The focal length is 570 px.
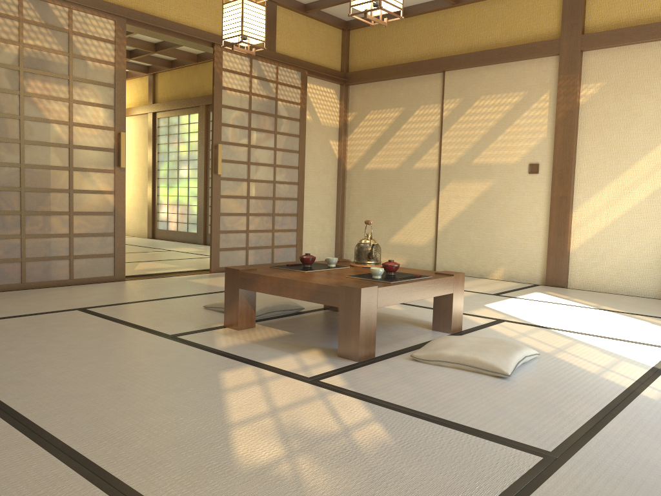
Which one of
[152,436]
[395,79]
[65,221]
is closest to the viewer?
[152,436]

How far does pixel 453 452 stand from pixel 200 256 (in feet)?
19.6

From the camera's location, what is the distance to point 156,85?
10.0m

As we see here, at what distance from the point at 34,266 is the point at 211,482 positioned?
3634mm

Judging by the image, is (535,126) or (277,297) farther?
(535,126)

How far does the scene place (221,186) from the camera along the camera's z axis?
580 cm

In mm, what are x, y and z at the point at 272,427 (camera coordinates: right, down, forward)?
(-189, 588, 1874)

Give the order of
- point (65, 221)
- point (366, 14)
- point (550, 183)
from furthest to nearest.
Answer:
point (550, 183) > point (65, 221) > point (366, 14)

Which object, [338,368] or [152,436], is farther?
[338,368]

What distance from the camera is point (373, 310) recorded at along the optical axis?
8.98 ft

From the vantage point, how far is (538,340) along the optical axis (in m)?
3.25

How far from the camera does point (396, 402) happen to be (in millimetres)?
2149

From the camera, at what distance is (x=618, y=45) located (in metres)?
5.12

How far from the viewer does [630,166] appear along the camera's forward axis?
5125mm

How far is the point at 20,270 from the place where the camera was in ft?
14.5

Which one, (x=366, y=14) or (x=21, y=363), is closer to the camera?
(x=21, y=363)

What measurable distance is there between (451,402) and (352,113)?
5547mm

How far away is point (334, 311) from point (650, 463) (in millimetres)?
2406

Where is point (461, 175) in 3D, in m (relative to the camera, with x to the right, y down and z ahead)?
(1.42, -0.78, 6.23)

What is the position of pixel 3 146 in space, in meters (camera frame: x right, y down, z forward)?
(-2.43, -0.75, 4.26)

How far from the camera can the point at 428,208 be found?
6545mm

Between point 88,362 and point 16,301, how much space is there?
1.76 metres

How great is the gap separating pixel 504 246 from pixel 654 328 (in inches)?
91.9
